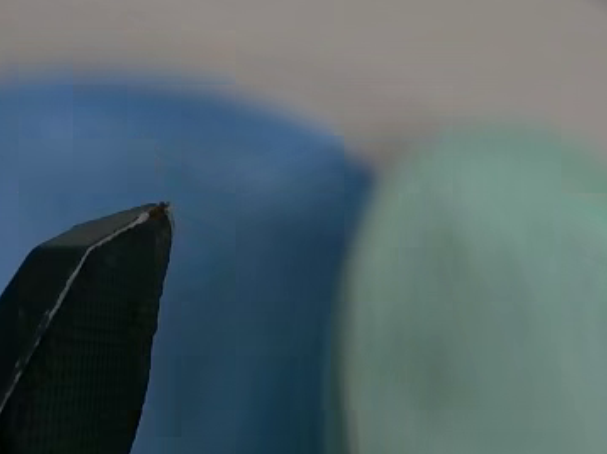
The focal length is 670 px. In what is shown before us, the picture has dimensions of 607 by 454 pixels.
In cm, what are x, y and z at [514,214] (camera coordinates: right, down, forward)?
(6.9, -0.4, 21.6)

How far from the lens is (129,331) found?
3.40 inches

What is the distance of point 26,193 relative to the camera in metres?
0.168

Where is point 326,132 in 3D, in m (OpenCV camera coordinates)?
(0.007, -0.030, 0.213)

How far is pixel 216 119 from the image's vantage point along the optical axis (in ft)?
0.666

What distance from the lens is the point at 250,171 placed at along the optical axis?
194mm

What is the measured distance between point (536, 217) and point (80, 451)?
7.08 inches

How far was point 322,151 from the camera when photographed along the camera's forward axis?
207mm

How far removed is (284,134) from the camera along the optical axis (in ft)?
0.679

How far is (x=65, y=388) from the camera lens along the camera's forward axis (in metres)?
0.070

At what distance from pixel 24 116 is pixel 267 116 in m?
0.070

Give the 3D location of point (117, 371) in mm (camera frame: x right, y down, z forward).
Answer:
(-22, 17, 82)

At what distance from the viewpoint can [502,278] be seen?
196 mm

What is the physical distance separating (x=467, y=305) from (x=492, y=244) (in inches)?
1.11

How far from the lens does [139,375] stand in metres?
0.089
